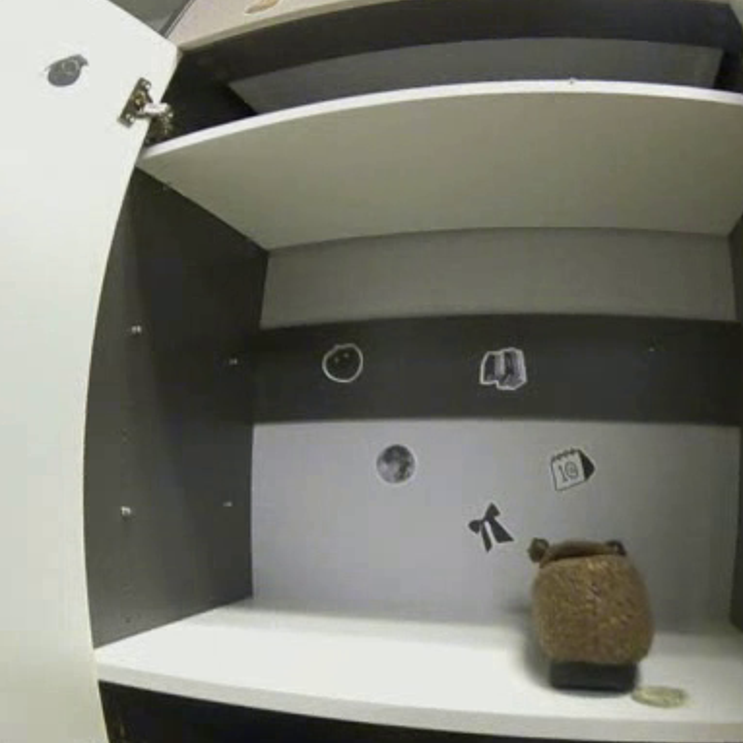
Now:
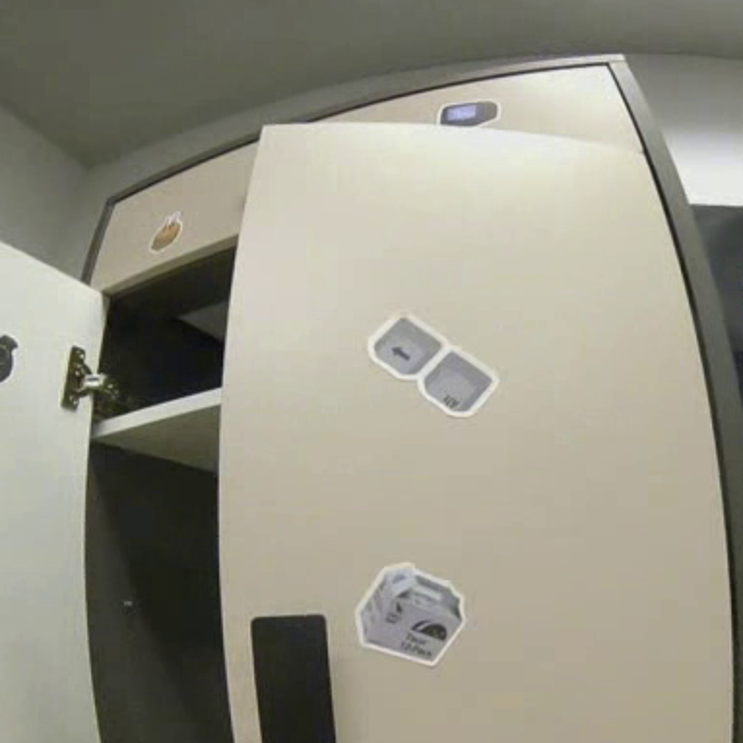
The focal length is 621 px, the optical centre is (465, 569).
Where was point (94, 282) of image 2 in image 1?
[171, 37]
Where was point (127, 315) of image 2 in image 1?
[194, 70]
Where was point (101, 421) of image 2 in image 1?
[151, 144]
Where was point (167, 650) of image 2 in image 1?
[170, 403]
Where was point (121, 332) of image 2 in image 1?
[181, 83]
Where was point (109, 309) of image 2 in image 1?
[180, 60]
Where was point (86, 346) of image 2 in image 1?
[153, 79]
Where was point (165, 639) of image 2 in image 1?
[170, 389]
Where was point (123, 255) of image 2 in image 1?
[208, 20]
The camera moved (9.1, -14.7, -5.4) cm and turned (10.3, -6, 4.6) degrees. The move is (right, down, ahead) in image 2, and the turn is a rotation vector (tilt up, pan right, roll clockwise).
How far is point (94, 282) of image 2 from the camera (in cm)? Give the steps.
Same point in image 1: (171, 37)
Lens distortion: too large to triangulate
Depth ~ 48.0 cm
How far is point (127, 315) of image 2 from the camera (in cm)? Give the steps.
Same point in image 1: (194, 70)
Lens distortion: too large to triangulate
Depth ~ 51.8 cm
